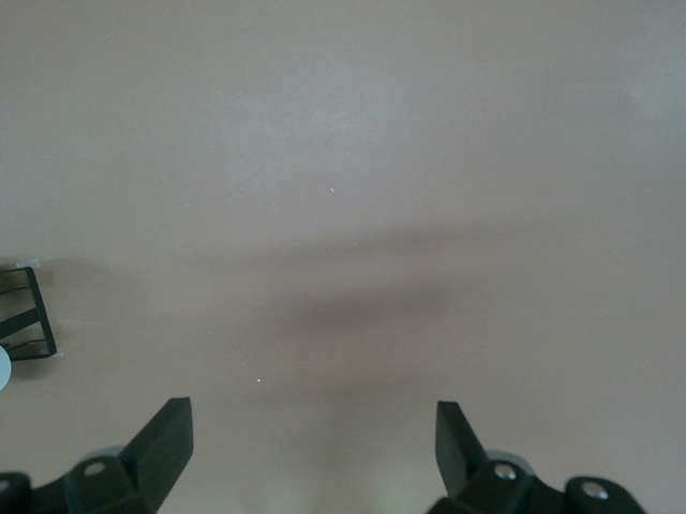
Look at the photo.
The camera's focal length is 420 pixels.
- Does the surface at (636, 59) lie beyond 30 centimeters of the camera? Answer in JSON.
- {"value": true}
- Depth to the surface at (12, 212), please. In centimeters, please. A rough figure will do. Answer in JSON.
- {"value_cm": 56}
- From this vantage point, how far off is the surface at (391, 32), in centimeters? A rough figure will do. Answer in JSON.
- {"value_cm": 52}
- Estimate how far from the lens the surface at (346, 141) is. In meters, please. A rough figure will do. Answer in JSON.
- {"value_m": 0.55}
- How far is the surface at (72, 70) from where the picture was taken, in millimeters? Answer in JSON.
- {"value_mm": 521}
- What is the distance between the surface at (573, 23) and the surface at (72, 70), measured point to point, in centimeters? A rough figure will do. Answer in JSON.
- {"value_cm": 64}
